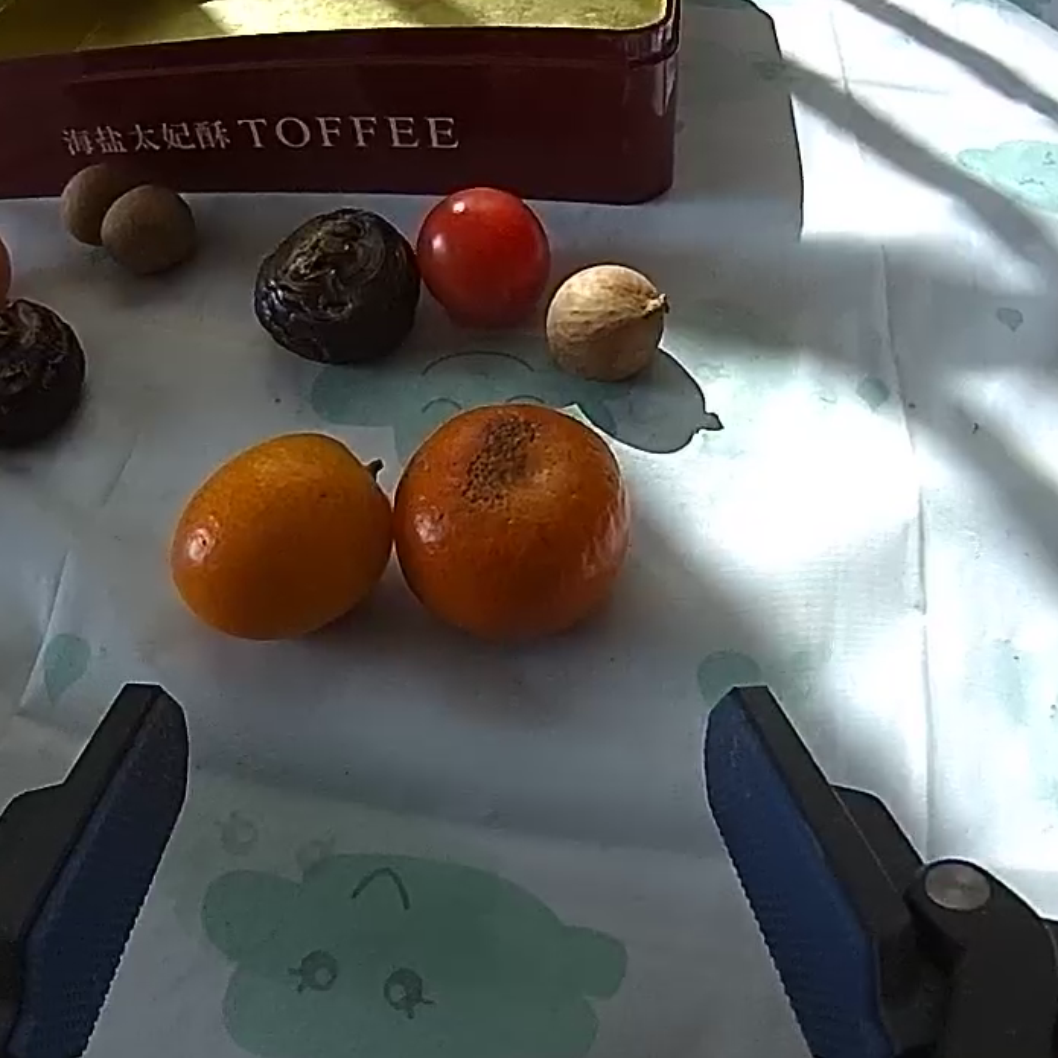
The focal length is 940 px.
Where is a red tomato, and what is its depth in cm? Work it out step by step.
Pixel: (480, 244)
Edge pixels: (483, 188), (483, 326)
Size in the image = 326 - 188 = 138 px
Physical size ≈ 3.1 cm
Distance from the camera = focal length × physical size / size in the image = 940 × 3.1 / 138 = 21.1 cm
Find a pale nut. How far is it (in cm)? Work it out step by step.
Pixel: (606, 320)
Edge pixels: (548, 308), (662, 337)
Size in the image = √((662 - 548)² + (337 - 308)²) = 118 px
Physical size ≈ 2.5 cm
Distance from the camera = focal length × physical size / size in the image = 940 × 2.5 / 118 = 19.9 cm
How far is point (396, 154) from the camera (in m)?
0.240
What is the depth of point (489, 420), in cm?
16.2
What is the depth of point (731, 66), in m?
0.278
